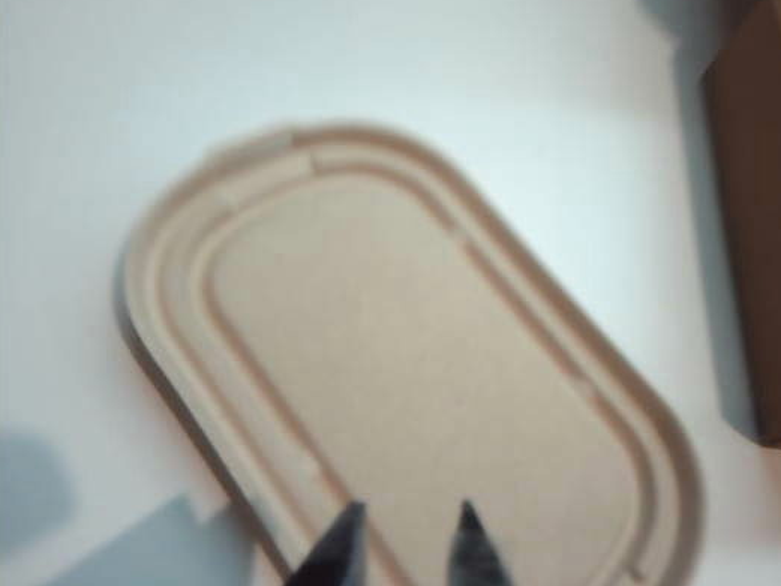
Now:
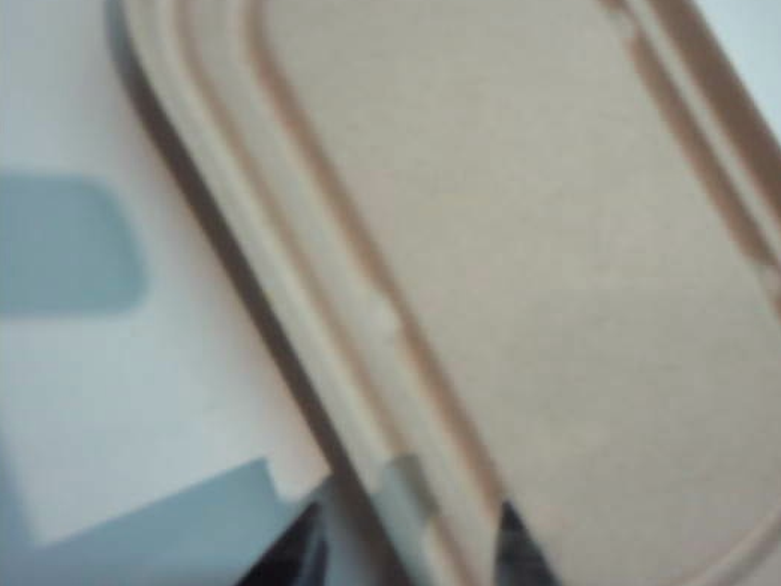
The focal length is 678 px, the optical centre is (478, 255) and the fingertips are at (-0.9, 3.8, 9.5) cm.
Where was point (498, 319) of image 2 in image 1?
[387, 452]
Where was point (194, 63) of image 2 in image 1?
[170, 322]
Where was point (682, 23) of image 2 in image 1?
[496, 228]
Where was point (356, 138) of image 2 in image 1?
[280, 350]
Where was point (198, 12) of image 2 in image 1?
[171, 289]
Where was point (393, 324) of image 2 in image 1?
[314, 468]
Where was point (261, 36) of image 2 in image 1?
[213, 297]
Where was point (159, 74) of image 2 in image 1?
[148, 333]
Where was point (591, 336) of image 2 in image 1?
[456, 450]
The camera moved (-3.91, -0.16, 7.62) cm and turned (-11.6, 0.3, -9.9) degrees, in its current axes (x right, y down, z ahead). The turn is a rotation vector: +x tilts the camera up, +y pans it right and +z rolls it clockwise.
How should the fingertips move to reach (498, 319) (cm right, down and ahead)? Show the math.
Match in image 1: (387, 452)
Lens distortion: small
With the camera's turn undone = (387, 452) rotated by (11.6, -0.3, 9.9) degrees = (367, 292)
Parallax in x = 367 − 498 = -131 px
Pixels from centre = 367 − 478 = -111 px
Depth = (focal length × move right − pixels from centre × move ahead) / parallax = (678 × (-3.91) − (-111) × 7.62) / (-131) = (-2650.98 − (-845.82)) / (-131) = -1805.16 / (-131) = 13.8 cm
Right of the camera = (x − centre x) × depth / focal length = (498 − 478) × 13.8 / 678 = 0.4 cm
Down from the camera = (y − centre y) × depth / focal length = (319 − 255) × 13.8 / 678 = 1.3 cm
From the fingertips = (right, down, depth) − fingertips = (0.4, 1.3, 13.8) − (-0.9, 3.8, 9.5) = (1.3, -2.5, 4.3) cm
Between the fingers? no
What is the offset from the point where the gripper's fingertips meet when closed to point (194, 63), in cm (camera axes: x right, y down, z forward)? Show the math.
Match in image 1: (170, 322)
Lens distortion: small
With the camera's turn undone = (170, 322) rotated by (11.6, -0.3, 9.9) degrees = (168, 130)
Parallax in y = 130 − 63 = 67 px
Pixels from centre = 130 − 255 = -125 px
Depth = (focal length × move down − pixels from centre × move ahead) / parallax = (678 × (-0.16) − (-125) × 7.62) / 67 = (-108.48 − (-952.5)) / 67 = 844.02 / 67 = 12.6 cm
Right of the camera = (x − centre x) × depth / focal length = (194 − 478) × 12.6 / 678 = -5.3 cm
Down from the camera = (y − centre y) × depth / focal length = (63 − 255) × 12.6 / 678 = -3.6 cm
From the fingertips = (right, down, depth) − fingertips = (-5.3, -3.6, 12.6) − (-0.9, 3.8, 9.5) = (-4.4, -7.4, 3.1) cm
Between the fingers? no
